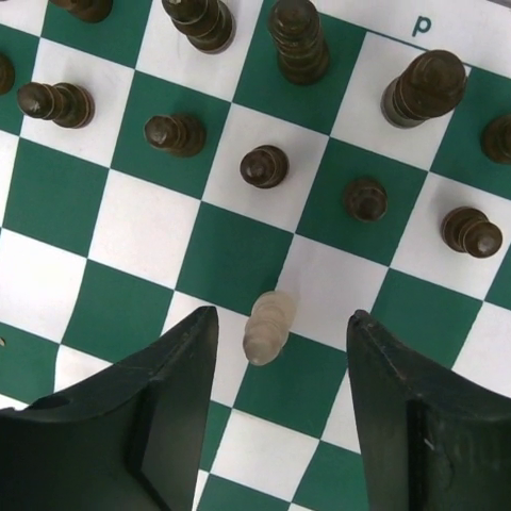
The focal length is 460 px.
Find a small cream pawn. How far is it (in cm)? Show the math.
Position in the image: (266, 329)
Edges: (248, 321), (288, 335)
Apparent size = sqrt((288 - 248)^2 + (335 - 321)^2) = 42 px
True size: about 1.4 cm
Depth = focal length * true size / apparent size = 460 * 1.4 / 42 = 15.3 cm
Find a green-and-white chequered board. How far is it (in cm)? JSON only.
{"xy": [53, 236], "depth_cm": 18.0}
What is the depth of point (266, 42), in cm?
15.8
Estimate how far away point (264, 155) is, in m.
0.143
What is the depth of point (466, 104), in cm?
15.6
